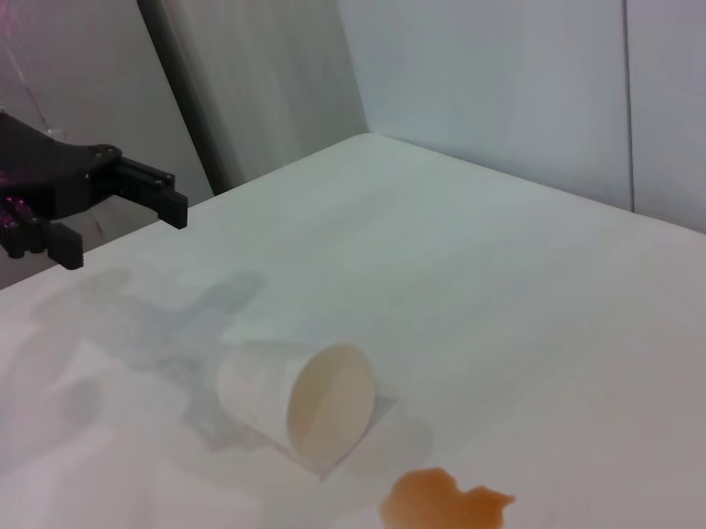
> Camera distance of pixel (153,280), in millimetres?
~672 mm
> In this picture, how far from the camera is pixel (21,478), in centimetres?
~45.8 cm
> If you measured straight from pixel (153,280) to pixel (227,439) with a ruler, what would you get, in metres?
~0.275 m
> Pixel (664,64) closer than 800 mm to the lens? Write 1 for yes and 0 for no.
1
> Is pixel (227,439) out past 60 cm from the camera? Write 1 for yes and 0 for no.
0
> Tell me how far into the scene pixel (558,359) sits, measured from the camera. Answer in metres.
~0.441 m
